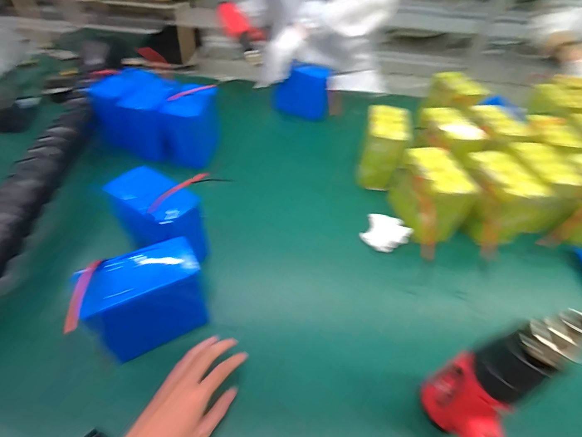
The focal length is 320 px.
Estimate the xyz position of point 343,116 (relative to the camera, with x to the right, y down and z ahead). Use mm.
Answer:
(146, -282, 870)

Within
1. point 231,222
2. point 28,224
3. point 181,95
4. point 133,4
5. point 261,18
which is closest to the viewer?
point 28,224

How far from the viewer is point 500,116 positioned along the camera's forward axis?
741 mm

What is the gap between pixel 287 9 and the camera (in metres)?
1.010

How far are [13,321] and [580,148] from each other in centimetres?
112.8

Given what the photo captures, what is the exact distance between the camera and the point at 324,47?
3.391 feet

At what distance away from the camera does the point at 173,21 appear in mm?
2133

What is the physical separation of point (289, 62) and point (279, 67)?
3.3 cm

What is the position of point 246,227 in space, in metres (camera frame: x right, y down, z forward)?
(-0.109, 0.021, 0.775)

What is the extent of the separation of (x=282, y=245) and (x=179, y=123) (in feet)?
1.289

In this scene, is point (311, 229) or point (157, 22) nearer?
point (311, 229)

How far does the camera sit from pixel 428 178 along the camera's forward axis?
1.904ft

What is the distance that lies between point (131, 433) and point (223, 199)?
47.0 centimetres

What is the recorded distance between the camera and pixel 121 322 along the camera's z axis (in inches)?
22.87

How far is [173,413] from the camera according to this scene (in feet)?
1.241

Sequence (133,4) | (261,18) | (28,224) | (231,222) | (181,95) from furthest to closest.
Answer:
1. (133,4)
2. (261,18)
3. (231,222)
4. (181,95)
5. (28,224)

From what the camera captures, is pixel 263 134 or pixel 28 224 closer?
pixel 28 224

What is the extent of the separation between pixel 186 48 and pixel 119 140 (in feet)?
6.072

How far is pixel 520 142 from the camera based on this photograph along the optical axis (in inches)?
26.66

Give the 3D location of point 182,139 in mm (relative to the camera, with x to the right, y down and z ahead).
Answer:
(-267, -195, 781)

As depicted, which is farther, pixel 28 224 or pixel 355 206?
pixel 355 206

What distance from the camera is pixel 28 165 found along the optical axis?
578mm

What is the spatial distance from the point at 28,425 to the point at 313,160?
763 mm
